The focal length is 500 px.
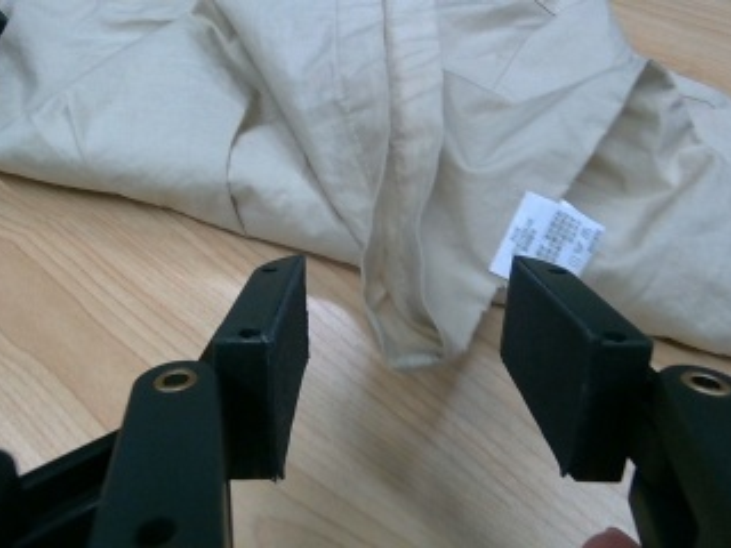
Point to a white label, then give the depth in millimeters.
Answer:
[547, 234], 141 millimeters

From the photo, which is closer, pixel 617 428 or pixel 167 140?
pixel 617 428

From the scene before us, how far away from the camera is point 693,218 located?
14.7 centimetres

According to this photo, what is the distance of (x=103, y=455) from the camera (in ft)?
0.215

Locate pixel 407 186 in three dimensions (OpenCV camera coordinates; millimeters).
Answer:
(11, -23, 133)

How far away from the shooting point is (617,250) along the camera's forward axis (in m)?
0.146

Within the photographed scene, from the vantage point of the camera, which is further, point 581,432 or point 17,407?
point 17,407

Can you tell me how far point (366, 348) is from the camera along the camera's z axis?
0.156 m

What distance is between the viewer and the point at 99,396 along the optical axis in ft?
0.478

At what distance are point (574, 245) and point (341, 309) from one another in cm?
7.4

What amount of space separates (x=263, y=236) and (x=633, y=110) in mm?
126

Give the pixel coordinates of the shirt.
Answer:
(412, 332)

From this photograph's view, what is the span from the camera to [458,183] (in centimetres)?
14.6

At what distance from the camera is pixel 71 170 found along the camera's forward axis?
6.73 inches

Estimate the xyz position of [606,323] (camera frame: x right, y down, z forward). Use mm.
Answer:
(36, 7, 75)

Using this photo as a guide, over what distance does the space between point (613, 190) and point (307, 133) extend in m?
0.099

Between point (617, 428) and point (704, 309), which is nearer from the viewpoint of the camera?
point (617, 428)

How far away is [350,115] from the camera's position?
150mm

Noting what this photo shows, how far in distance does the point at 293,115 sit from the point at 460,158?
5.5cm
